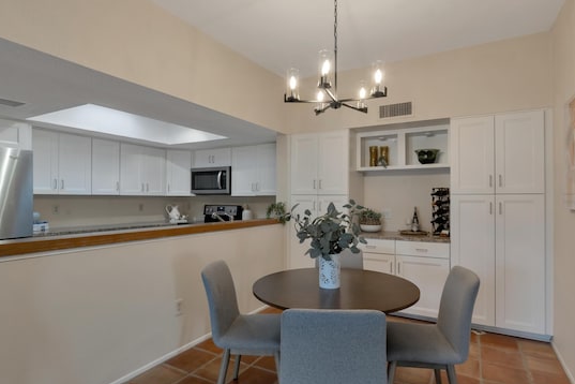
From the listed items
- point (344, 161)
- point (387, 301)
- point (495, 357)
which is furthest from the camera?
point (344, 161)

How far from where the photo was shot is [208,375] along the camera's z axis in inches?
92.2

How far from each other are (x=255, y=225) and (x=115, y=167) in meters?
2.45

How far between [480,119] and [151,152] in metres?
4.49

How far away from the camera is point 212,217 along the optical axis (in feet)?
17.7

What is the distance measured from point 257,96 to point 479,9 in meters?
2.15

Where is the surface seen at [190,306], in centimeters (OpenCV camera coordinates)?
(-82, 97, 278)

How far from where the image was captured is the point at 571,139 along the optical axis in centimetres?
214

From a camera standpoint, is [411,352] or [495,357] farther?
[495,357]

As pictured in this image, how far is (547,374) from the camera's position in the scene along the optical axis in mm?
2254

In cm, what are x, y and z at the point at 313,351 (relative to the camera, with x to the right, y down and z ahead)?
(10, 61, 125)

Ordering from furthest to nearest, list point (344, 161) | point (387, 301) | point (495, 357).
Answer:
point (344, 161), point (495, 357), point (387, 301)

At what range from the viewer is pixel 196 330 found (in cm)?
285

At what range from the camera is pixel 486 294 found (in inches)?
117

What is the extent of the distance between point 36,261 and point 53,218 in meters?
3.06

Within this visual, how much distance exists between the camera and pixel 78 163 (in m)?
4.25

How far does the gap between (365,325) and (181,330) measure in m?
2.00

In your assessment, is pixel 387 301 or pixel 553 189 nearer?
pixel 387 301

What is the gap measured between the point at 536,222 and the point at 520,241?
212mm

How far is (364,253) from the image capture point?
357cm

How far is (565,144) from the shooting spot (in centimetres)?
229

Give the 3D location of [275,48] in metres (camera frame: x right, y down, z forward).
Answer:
(-0.11, -1.39, 3.18)
